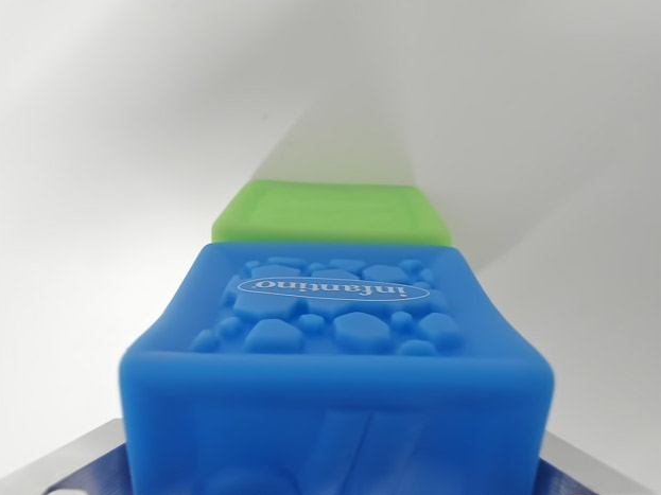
> What is the distance between the camera and point 118,17 in centimeters?
15.3 cm
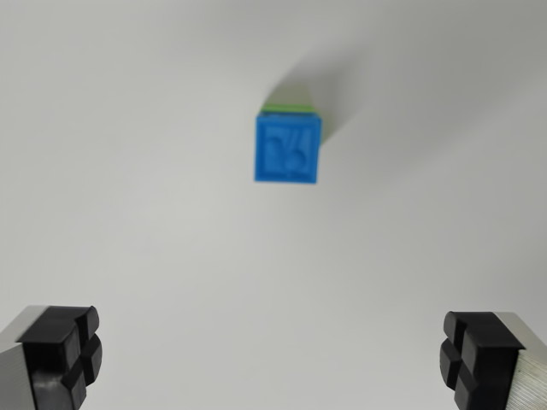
> What is the distance between the camera and point 335,235 in centimeters?
49.0 cm
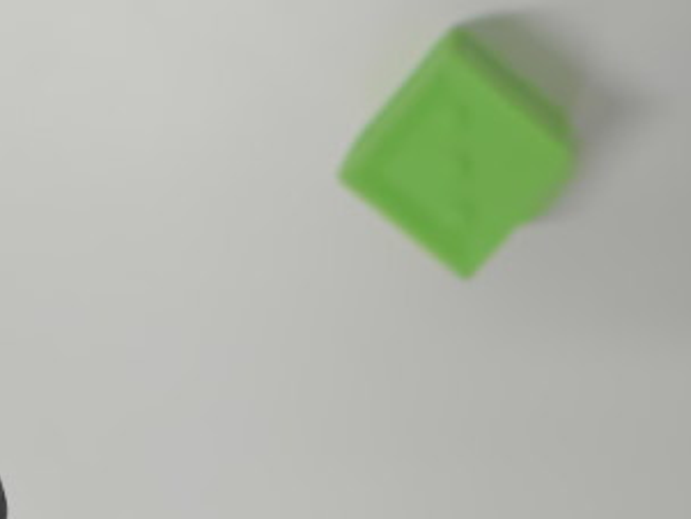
> What is the distance between the camera and point 327,331 in centimeters?
43.8 cm
